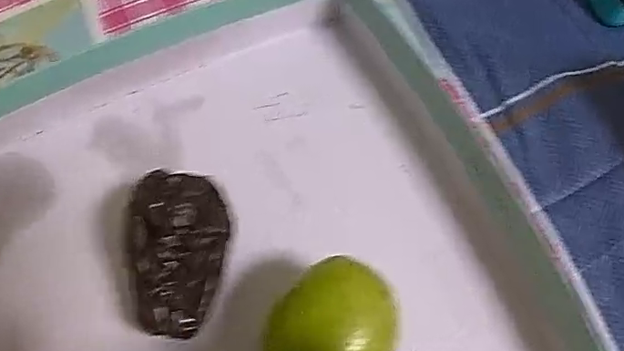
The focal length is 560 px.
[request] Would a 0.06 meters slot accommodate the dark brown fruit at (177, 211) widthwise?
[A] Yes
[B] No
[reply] A
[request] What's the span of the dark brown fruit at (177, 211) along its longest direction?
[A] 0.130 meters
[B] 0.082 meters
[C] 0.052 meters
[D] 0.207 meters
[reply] C
